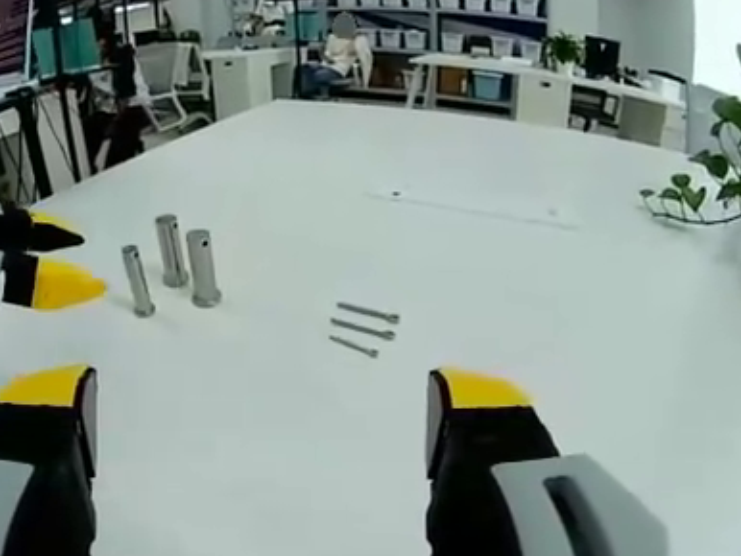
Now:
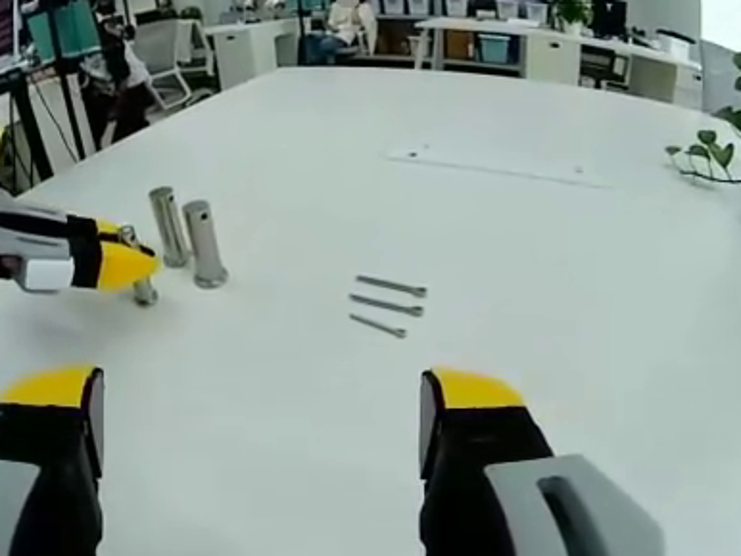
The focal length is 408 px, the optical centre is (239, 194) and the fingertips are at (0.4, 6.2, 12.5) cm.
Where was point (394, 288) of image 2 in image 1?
[370, 314]
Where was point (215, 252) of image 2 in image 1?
[212, 275]
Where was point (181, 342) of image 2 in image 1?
[177, 356]
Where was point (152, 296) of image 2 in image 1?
[150, 310]
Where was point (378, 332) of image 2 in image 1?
[354, 353]
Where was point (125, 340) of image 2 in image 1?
[123, 349]
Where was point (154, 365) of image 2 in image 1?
[150, 375]
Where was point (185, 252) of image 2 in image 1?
[183, 273]
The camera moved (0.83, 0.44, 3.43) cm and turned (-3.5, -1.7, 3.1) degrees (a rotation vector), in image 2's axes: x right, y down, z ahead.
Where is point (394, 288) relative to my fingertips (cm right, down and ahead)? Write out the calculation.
In image 1: (370, 314)
Lens distortion: small
With the camera's turn undone = (370, 314) rotated by (3.5, 1.7, -3.1) degrees = (387, 281)
Parallax in x = 387 - 394 = -7 px, too small to triangulate
Estimated depth ~ 26.8 cm
Right of the camera ~ 10.9 cm
Down from the camera ~ 6.6 cm
From the fingertips = (right, down, depth) - fingertips = (10.9, 6.6, 26.8) - (0.4, 6.2, 12.5) = (10.5, 0.4, 14.3) cm
If I closed now, would that point be between the fingertips? no
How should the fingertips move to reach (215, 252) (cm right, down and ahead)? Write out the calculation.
In image 1: (212, 275)
Lens distortion: small
With the camera's turn undone = (212, 275) rotated by (3.5, 1.7, -3.1) degrees = (228, 250)
Parallax in x = 228 - 215 = 13 px
Pixels from centre = 228 - 239 = -11 px
Depth = (focal length * move right - pixels from centre * move ahead) / parallax = (408 * 0.83 - (-11) * 3.43) / 13 = (338.64 - (-37.73)) / 13 = 376.37 / 13 = 29.0 cm
Right of the camera = (x - centre x) * depth / focal length = (215 - 239) * 29.0 / 408 = -1.7 cm
Down from the camera = (y - centre y) * depth / focal length = (252 - 194) * 29.0 / 408 = 4.1 cm
From the fingertips = (right, down, depth) - fingertips = (-1.7, 4.1, 29.0) - (0.4, 6.2, 12.5) = (-2.1, -2.1, 16.5) cm
If I closed now, would that point be between the fingertips? no
